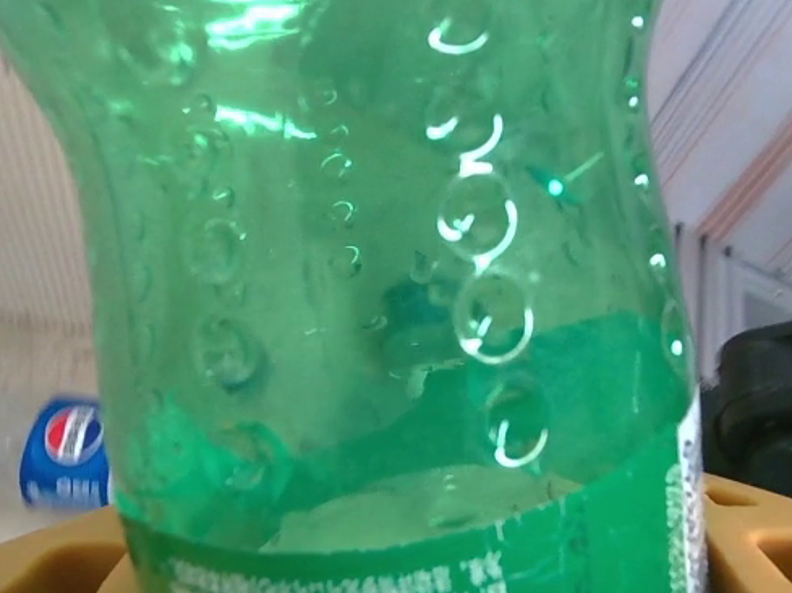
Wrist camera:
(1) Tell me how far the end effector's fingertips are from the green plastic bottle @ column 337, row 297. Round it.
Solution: 5 centimeters.
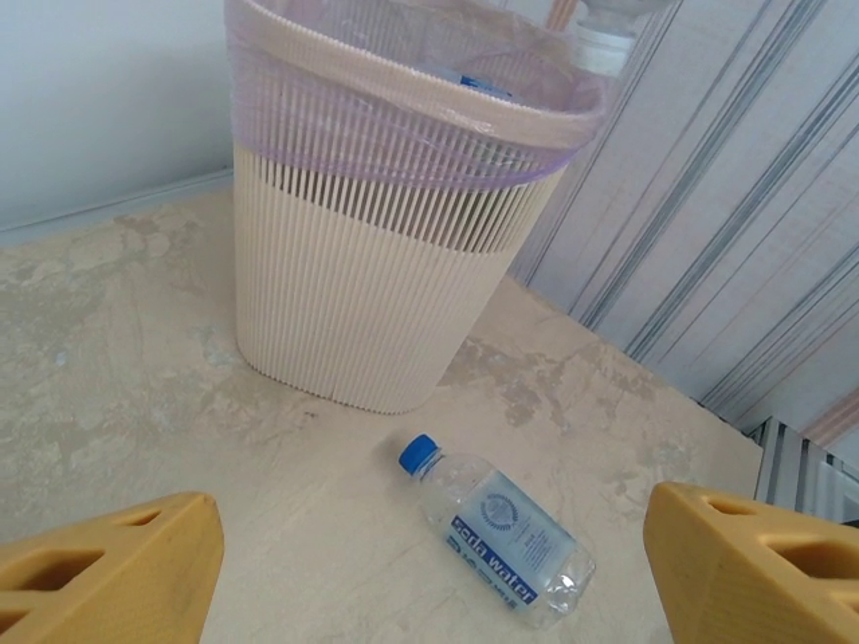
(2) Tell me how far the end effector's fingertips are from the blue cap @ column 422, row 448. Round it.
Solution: 33 centimeters.
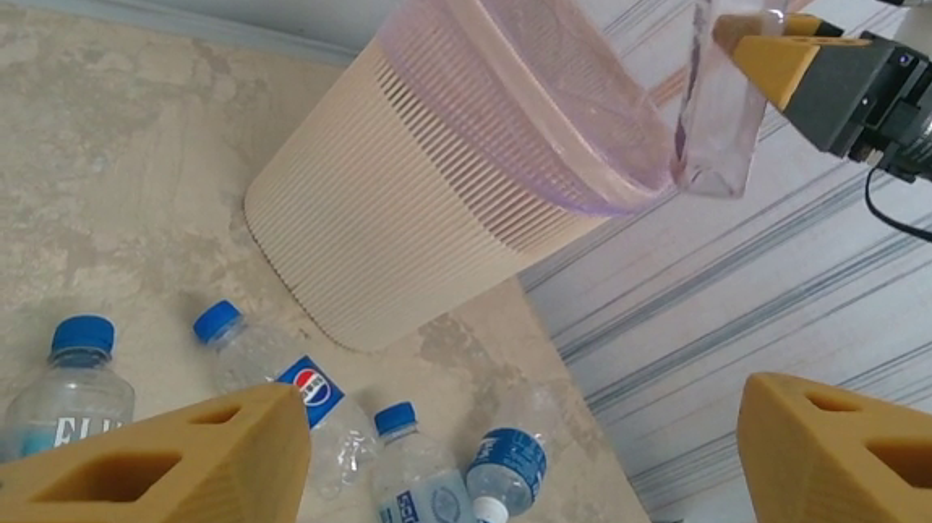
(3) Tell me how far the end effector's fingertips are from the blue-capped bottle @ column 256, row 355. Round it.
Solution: 40 centimeters.
